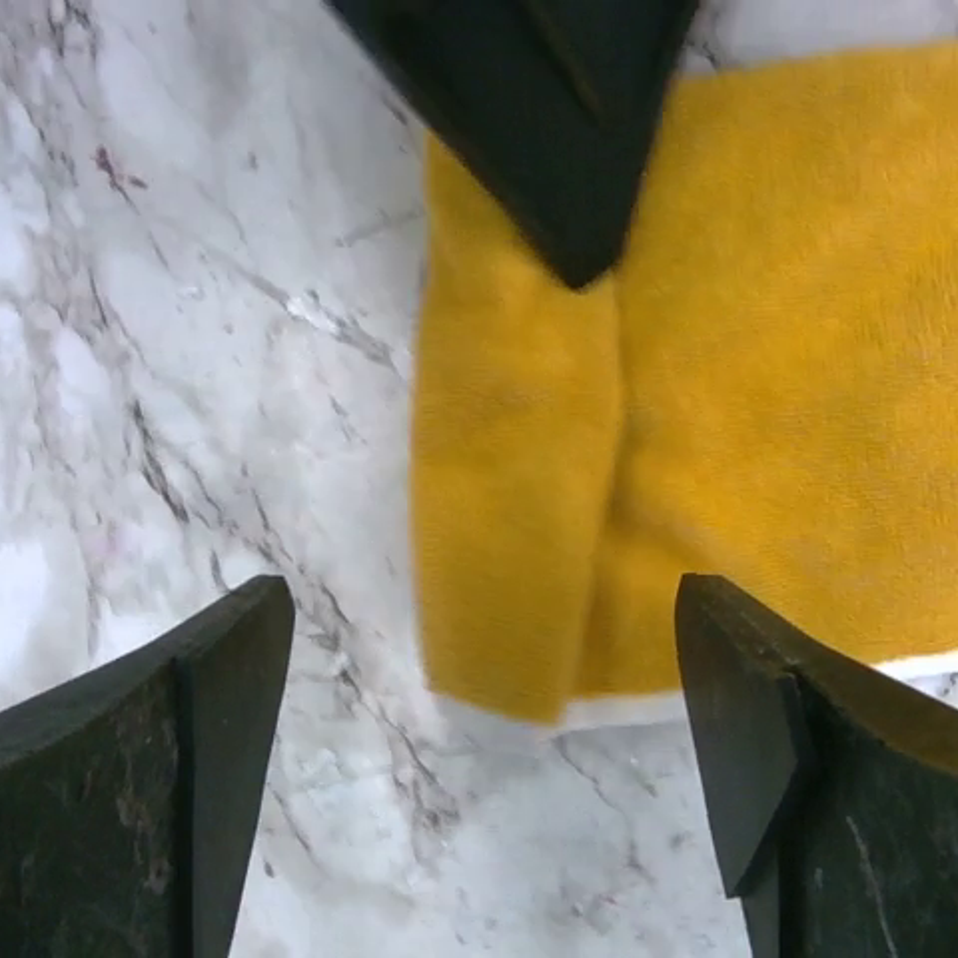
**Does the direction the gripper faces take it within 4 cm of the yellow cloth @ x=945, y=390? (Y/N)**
N

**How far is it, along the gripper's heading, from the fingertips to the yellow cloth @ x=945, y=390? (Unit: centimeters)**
5.5

